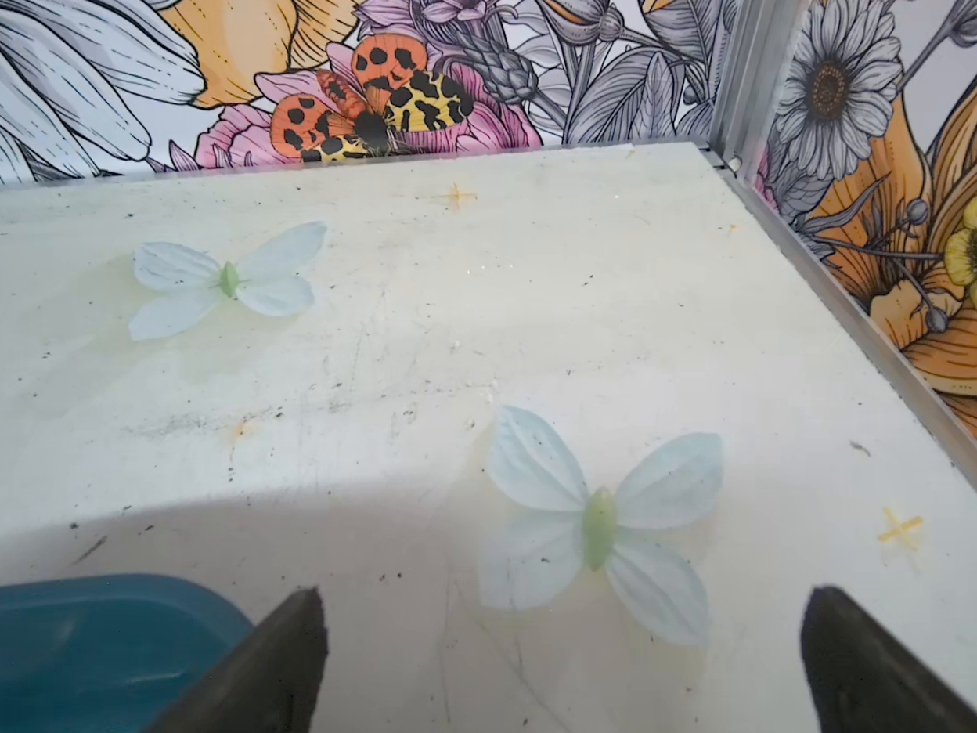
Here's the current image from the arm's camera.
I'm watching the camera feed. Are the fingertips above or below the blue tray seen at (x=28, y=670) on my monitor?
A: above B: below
A
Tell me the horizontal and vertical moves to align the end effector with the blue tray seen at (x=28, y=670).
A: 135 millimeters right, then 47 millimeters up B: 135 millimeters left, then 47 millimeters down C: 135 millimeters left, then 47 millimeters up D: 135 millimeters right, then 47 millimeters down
B
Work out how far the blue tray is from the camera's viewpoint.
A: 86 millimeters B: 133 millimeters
B
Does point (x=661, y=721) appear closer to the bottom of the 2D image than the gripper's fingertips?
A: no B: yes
B
